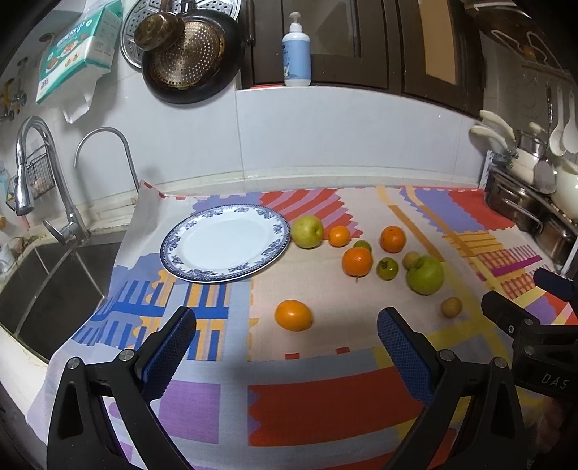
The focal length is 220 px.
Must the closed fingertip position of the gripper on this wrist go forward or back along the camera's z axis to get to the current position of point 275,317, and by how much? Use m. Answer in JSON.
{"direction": "forward", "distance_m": 0.086}

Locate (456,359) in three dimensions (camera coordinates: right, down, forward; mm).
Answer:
(62, 41, 55)

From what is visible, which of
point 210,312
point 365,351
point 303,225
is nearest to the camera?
point 365,351

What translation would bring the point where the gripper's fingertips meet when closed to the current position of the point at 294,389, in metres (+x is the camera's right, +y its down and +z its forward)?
(0.007, 0.093, 0.038)

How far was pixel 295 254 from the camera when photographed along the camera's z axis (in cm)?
32.5

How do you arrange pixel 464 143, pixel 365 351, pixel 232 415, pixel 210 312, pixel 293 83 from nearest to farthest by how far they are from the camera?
pixel 232 415
pixel 365 351
pixel 210 312
pixel 293 83
pixel 464 143

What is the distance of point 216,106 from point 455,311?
21.12 inches

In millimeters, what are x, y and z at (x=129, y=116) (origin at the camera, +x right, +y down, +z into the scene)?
(-367, -302, 355)

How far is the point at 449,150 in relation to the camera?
17.63 inches

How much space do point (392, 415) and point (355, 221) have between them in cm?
32.7

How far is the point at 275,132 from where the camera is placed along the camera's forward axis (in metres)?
0.428

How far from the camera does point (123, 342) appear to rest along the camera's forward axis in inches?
7.66

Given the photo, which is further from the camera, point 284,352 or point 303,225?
point 303,225

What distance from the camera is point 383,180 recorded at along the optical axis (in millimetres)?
487

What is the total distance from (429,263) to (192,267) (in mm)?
316

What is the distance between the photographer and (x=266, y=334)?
0.219 m

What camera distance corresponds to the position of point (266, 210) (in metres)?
0.414

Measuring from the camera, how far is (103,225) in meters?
0.460

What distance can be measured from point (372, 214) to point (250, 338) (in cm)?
33.0

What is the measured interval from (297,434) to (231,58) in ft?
1.798

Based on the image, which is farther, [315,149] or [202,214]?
[315,149]

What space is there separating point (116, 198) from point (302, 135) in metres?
0.515

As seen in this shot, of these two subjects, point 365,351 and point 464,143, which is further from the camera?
point 464,143

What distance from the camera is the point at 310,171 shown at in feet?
1.588

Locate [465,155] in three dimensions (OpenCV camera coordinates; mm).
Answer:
(525, -265, 450)

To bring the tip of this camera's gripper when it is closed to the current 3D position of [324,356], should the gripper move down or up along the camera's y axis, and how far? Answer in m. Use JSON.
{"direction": "down", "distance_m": 0.072}

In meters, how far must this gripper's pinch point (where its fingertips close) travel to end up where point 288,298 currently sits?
0.131
